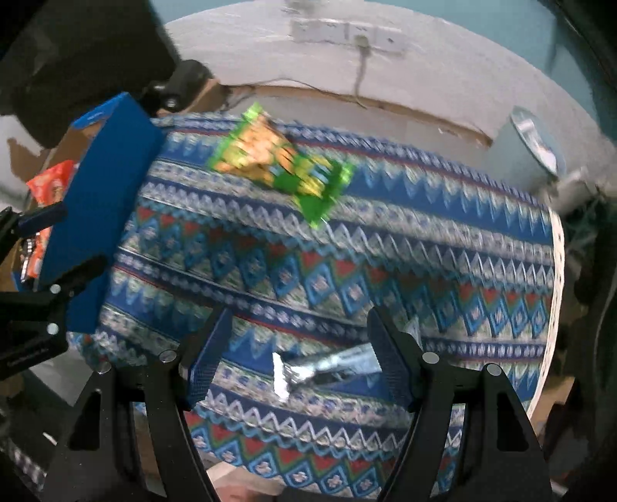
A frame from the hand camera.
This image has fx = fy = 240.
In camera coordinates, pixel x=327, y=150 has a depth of 10 in.
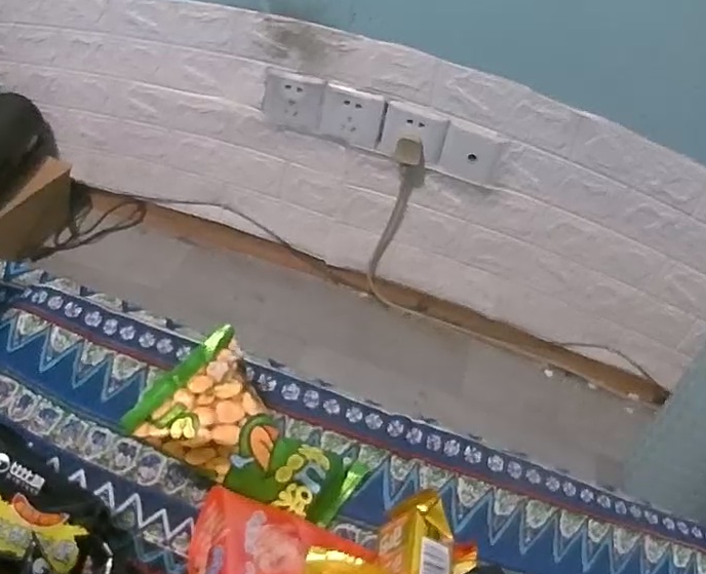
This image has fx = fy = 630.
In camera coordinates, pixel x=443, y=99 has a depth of 32 in.
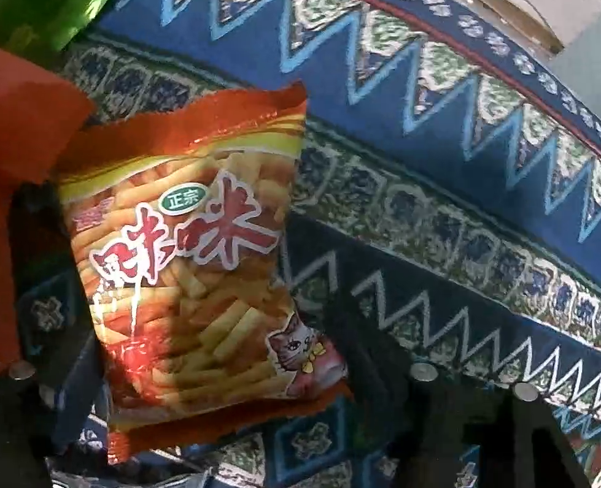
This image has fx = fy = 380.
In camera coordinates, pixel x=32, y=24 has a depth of 4 in.
